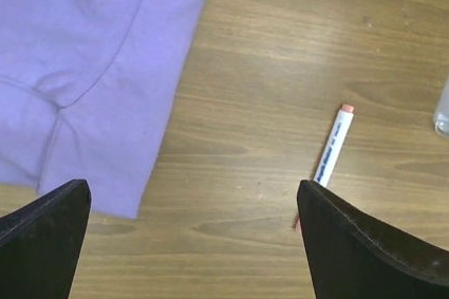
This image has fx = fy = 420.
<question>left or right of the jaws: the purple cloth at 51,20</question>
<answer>left</answer>
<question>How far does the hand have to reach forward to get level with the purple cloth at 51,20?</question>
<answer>around 15.2 cm</answer>
